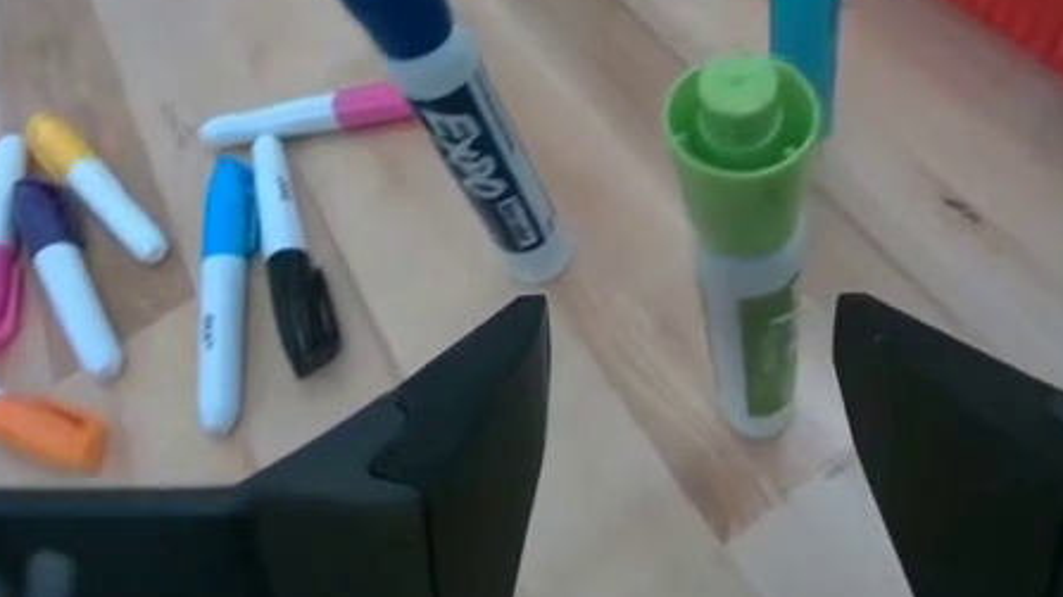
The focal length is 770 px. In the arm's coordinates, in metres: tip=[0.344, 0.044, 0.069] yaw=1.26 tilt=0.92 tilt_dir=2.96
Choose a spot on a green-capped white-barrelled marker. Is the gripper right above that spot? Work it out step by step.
Green-capped white-barrelled marker: pixel (738, 246)
Going straight down, the gripper lands at: (722, 456)
Gap right in the image: about 0.007 m
Gap up in the image: about 0.005 m
Image right, in the arm's axes = (cos(yaw), sin(yaw)) = (cos(1.26), sin(1.26)) = (0.306, 0.952)
Image up, in the arm's axes = (-sin(yaw), cos(yaw)) = (-0.952, 0.306)
Move = gap right * image right + gap up * image up = 0.007 * (0.306, 0.952) + 0.005 * (-0.952, 0.306) = (-0.003, 0.008) m
New position = tip + move = (0.344, 0.044) + (-0.003, 0.008) = (0.341, 0.052) m
Distance to move = sqrt((-0.003)^2 + 0.008^2) = 0.009 m
Lined up (within 0.02 m)? 0.009 < 0.02, so yes
